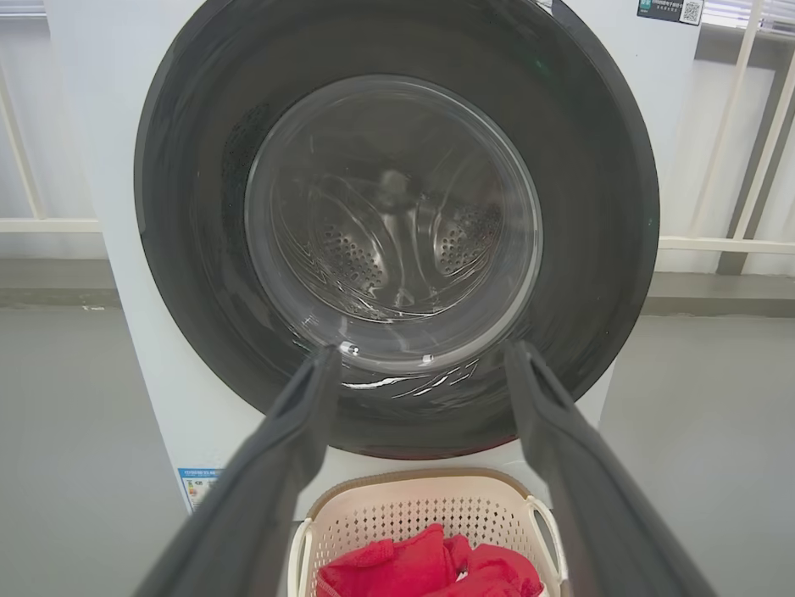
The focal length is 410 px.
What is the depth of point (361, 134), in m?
0.415
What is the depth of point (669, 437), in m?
0.877
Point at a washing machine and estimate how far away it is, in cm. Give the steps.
Location: (379, 153)
Opposite edges: (108, 251), (655, 251)
Apparent size = 655 − 108 = 547 px
Real size ≈ 55.2 cm
Distance from the camera = focal length × real size ÷ apparent size = 410 × 55.2 ÷ 547 = 41.4 cm
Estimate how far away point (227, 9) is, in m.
0.322
